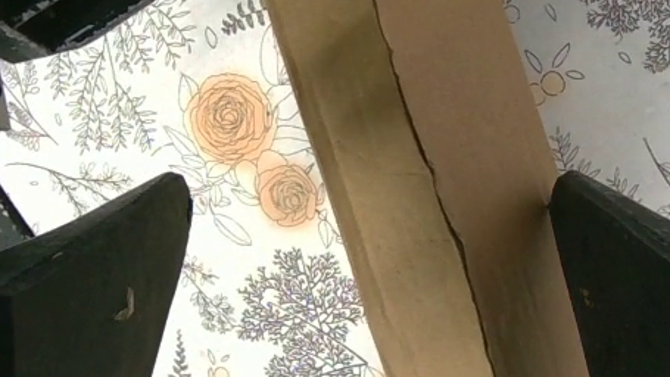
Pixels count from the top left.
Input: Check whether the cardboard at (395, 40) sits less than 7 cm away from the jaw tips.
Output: yes
